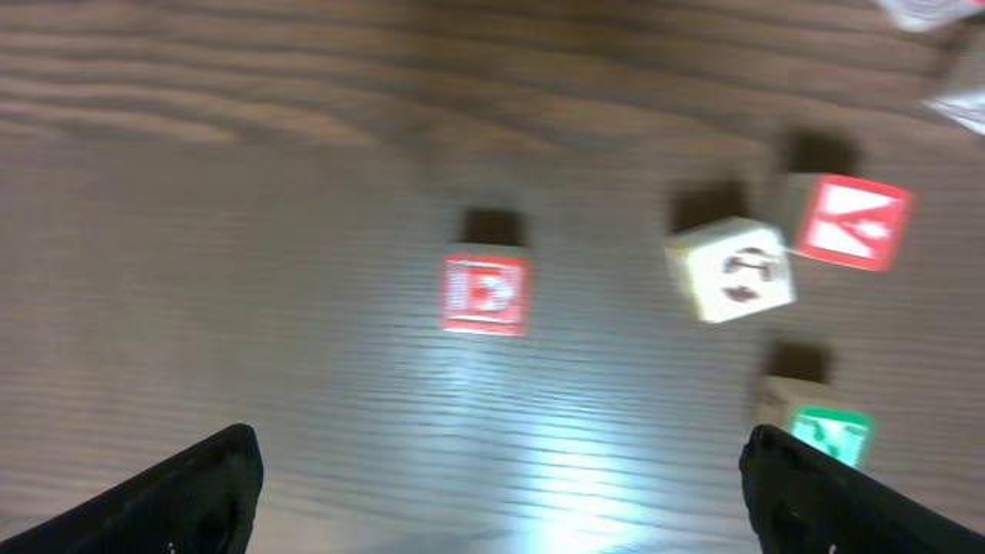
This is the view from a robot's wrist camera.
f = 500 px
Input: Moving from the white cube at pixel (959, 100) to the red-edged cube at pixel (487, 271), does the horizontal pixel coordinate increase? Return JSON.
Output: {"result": "no"}
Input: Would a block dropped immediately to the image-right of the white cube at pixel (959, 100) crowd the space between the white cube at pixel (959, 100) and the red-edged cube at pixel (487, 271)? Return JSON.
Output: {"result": "no"}
